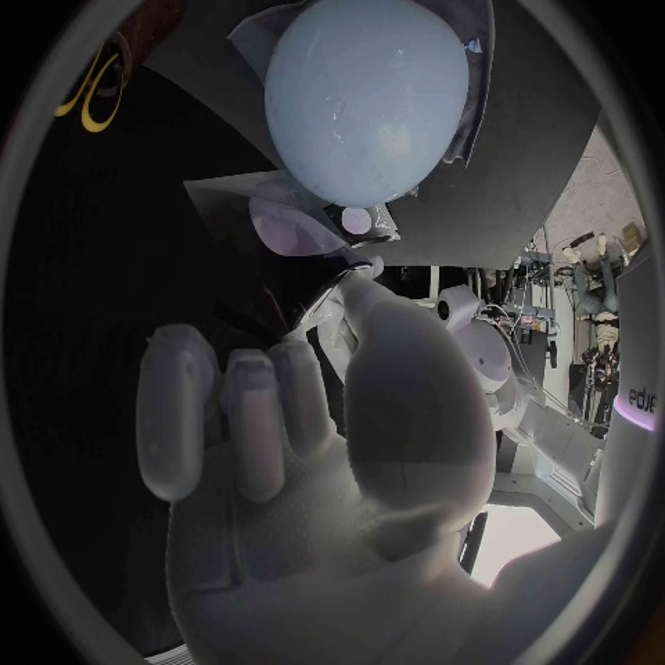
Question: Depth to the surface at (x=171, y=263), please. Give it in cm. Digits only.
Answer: 41.5

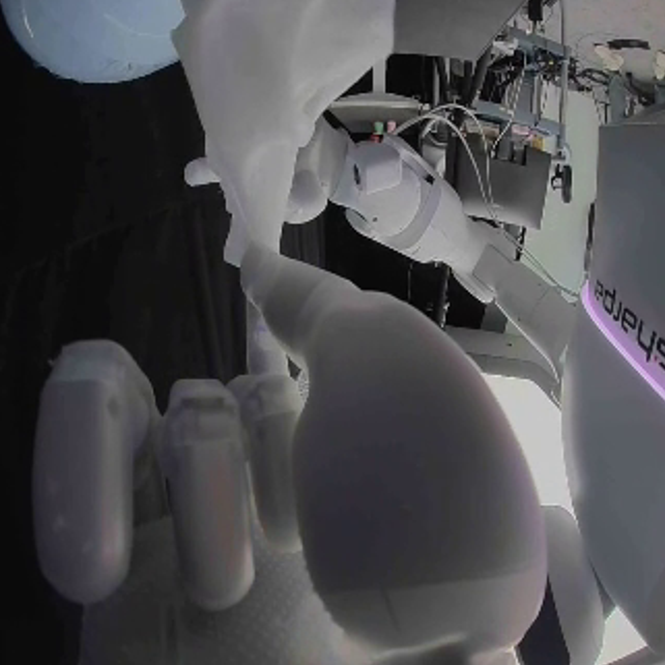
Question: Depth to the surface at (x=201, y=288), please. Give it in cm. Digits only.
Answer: 106.1

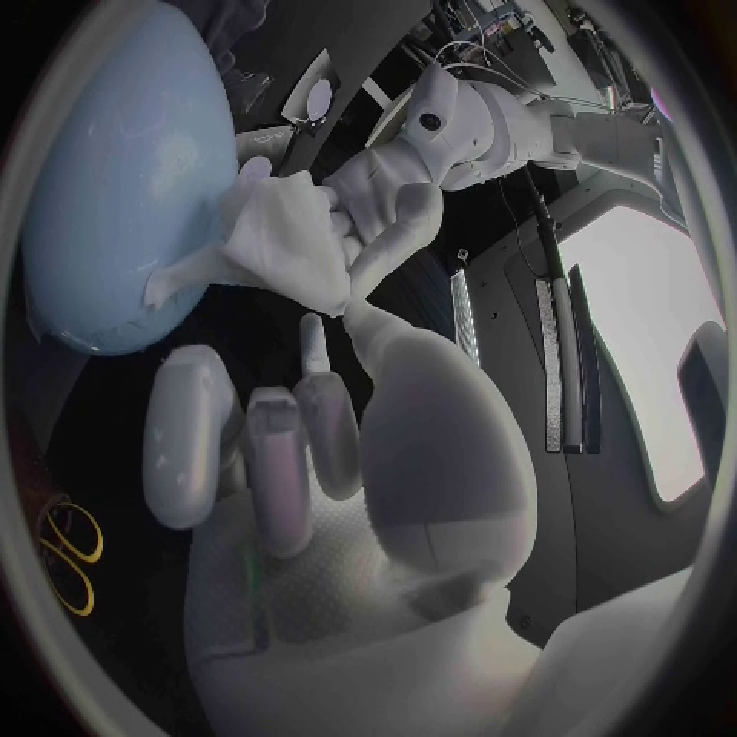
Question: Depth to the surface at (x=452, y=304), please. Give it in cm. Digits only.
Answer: 234.6

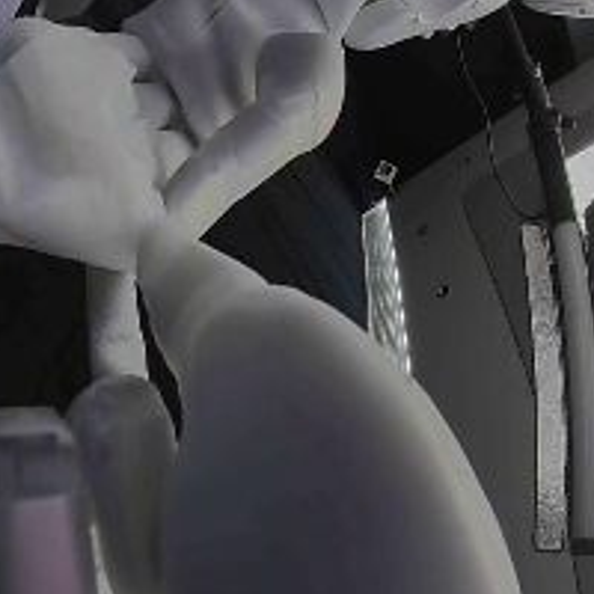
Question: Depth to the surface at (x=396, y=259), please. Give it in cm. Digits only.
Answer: 255.2

